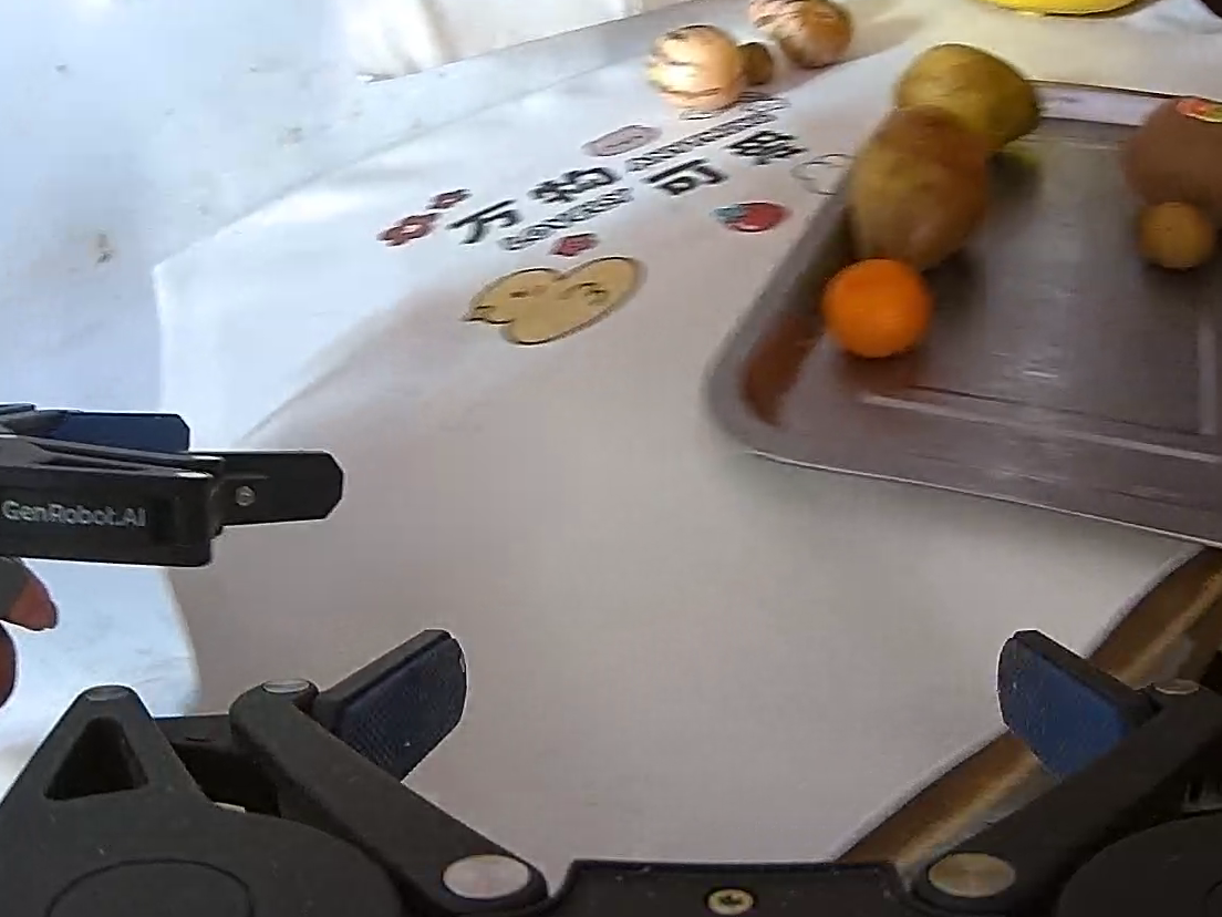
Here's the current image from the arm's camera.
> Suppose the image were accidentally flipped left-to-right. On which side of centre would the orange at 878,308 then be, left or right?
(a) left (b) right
a
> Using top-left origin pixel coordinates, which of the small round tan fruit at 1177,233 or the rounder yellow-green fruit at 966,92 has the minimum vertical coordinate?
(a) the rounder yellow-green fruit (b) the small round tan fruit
a
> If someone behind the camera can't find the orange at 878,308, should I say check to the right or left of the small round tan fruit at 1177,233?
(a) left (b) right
a
